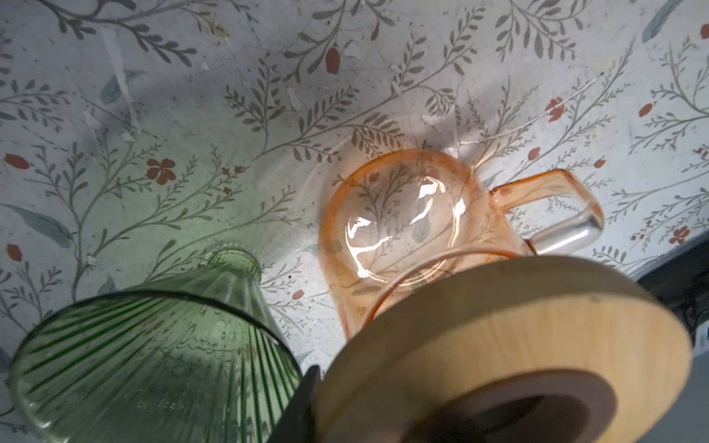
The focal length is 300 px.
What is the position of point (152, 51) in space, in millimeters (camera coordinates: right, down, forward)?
(-91, -72, 138)

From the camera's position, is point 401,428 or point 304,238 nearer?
point 401,428

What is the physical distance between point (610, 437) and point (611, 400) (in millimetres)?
22

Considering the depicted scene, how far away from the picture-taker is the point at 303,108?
152 mm

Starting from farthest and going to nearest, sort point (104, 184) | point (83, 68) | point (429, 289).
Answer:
point (104, 184) > point (83, 68) > point (429, 289)

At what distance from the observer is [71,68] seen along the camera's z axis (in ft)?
0.455

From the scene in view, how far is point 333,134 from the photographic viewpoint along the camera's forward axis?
0.159 meters

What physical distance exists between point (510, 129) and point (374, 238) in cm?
10.0

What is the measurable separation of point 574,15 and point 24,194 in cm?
29.2

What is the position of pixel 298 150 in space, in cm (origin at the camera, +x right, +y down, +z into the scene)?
(-3.0, -3.5, 16.0)

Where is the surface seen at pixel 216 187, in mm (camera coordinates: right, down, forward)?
(-74, -17, 165)

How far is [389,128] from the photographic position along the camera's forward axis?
0.159 metres

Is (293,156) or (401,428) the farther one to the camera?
(293,156)

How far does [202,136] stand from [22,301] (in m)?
0.141

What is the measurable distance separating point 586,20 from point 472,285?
17.2cm

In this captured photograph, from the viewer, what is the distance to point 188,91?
5.73 inches

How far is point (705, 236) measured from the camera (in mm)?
207

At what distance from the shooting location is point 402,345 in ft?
0.187

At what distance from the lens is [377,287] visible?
0.195 metres

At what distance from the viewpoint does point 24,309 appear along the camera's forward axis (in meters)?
0.184

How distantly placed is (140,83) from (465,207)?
180 millimetres

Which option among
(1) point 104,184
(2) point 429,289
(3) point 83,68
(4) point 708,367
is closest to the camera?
(2) point 429,289

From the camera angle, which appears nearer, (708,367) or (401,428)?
(401,428)
